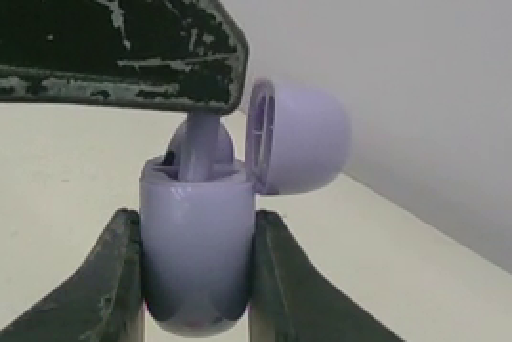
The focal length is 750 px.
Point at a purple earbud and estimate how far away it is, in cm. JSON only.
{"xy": [195, 192], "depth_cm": 12.0}
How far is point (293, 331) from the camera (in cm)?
8.7
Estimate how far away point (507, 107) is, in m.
0.65
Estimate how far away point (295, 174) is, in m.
0.12
